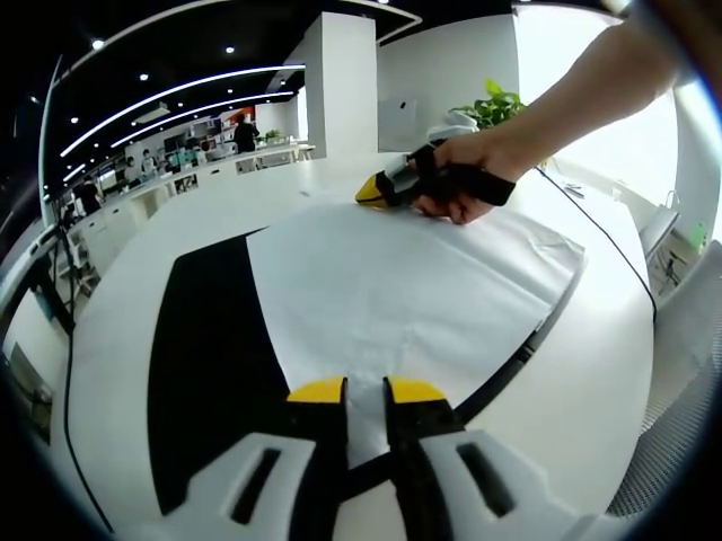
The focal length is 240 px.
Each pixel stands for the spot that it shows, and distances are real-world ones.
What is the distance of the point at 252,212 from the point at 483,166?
366mm

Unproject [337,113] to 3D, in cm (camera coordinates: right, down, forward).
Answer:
(-30.6, -184.7, 234.1)

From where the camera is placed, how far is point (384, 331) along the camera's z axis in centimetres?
15.0

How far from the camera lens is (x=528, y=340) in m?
0.136

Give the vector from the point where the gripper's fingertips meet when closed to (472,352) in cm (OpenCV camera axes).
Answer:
(6.3, -0.8, 1.4)

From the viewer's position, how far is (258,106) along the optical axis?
16.287 ft

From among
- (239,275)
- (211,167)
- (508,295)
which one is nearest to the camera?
(508,295)

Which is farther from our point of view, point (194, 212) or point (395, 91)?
point (395, 91)

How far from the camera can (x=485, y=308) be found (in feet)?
0.514

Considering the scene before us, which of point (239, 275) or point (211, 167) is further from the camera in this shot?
point (211, 167)

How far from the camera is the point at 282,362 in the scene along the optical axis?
133mm

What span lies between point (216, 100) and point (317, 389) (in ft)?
23.855

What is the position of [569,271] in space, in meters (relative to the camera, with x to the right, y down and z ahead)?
(0.218, 0.000, 0.183)

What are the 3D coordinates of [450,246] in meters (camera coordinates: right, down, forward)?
(0.088, -0.025, 0.230)

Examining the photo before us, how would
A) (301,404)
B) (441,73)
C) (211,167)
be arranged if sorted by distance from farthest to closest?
(441,73), (211,167), (301,404)

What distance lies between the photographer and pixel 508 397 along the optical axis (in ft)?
0.345

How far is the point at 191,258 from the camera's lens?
25.2cm

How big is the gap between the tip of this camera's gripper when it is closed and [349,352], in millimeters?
27

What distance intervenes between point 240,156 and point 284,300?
278.1 centimetres

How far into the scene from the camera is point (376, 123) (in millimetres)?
2652

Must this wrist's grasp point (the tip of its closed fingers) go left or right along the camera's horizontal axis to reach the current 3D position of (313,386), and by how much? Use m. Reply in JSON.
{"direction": "left", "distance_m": 0.026}

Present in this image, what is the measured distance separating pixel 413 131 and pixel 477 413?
3.459m

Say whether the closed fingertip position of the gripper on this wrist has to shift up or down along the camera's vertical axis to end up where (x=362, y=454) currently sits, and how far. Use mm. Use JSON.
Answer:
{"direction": "down", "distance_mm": 27}

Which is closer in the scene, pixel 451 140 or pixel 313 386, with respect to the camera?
pixel 313 386

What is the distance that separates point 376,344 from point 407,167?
0.709 ft

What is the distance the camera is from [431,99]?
2.400 metres

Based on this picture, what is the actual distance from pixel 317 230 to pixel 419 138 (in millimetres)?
3188
